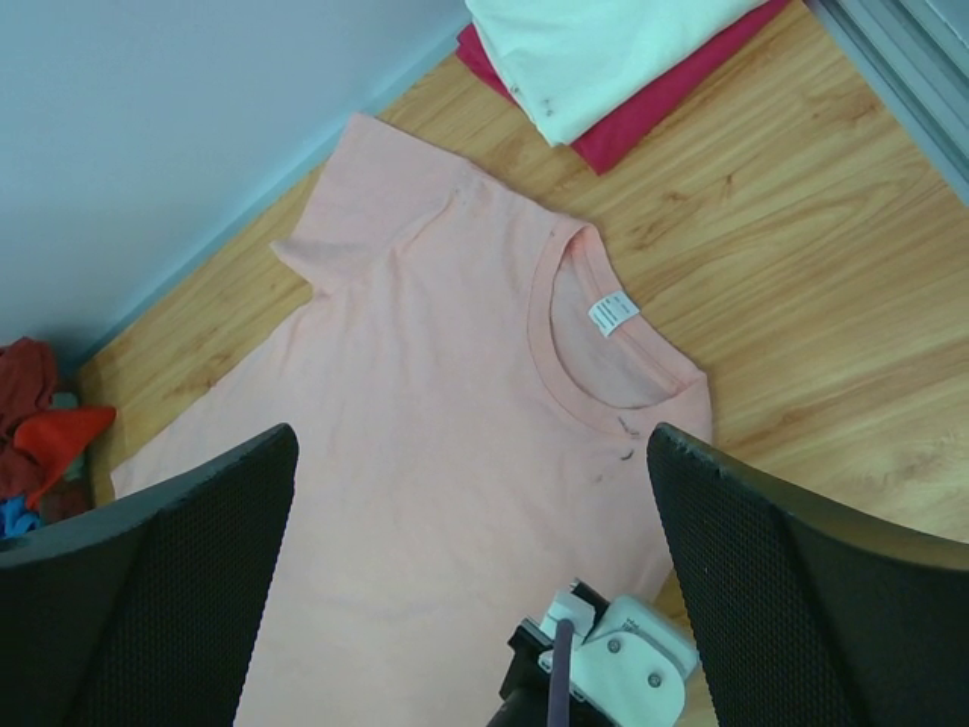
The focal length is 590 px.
Question: Along the direction of approach, how far does the pink cloth at x=607, y=143 lie ahead of the tips? Answer in a sentence.
Answer: The remaining forward travel before the fingers are even with the pink cloth at x=607, y=143 is 13.2 inches.

Question: For alignment with the white label at x=613, y=309, would you move the gripper left or right? Answer in a sentence.
Answer: The side of the gripper that the white label at x=613, y=309 is on is the right.

Question: Looking at the image, is the pink cloth at x=607, y=143 situated on the gripper's left or right? Answer in a sentence.
Answer: Relative to the end effector, the pink cloth at x=607, y=143 falls on the right.

Question: How far forward must the end effector still travel before its fingertips come level with the white label at x=613, y=309? Answer in a sentence.
Answer: Measured along the approach axis, the fingertips are short of the white label at x=613, y=309 by 9.4 inches.

